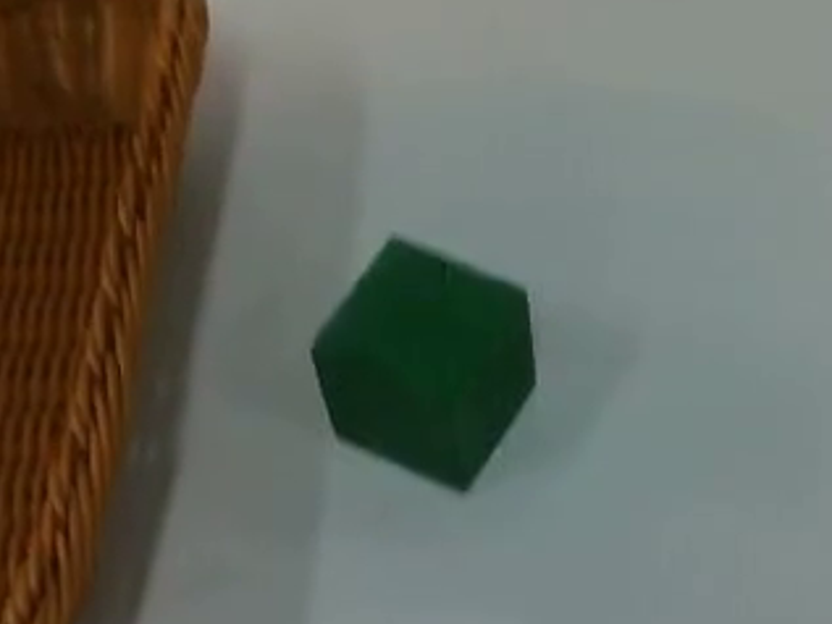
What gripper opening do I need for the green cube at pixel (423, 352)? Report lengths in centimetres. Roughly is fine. 7 cm
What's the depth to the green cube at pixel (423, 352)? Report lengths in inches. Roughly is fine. 19 in
